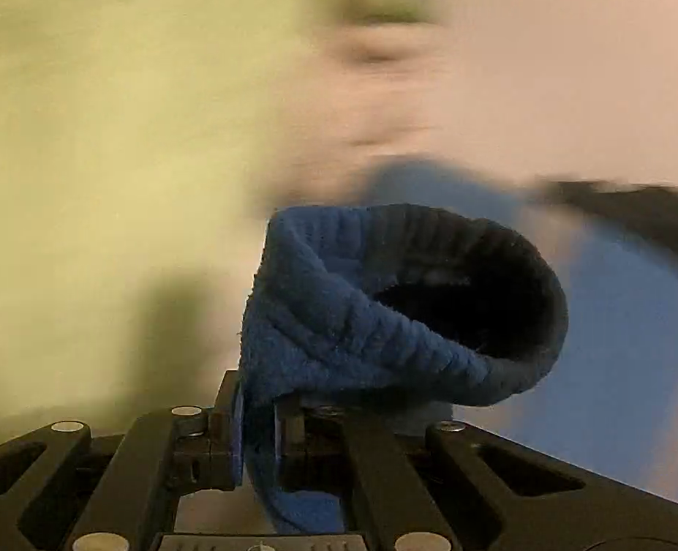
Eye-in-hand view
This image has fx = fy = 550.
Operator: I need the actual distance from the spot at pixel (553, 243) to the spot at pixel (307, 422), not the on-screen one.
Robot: ~40.2 centimeters
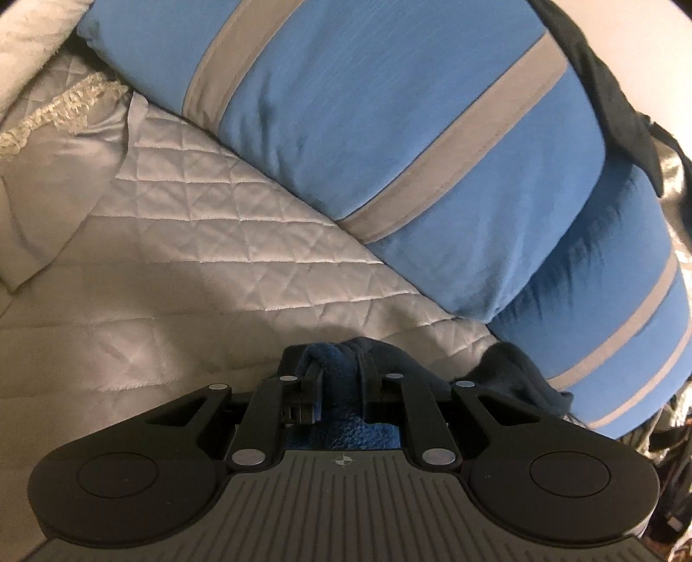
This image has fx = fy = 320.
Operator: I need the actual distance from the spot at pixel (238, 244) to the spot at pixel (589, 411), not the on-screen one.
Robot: ~64.4 centimeters
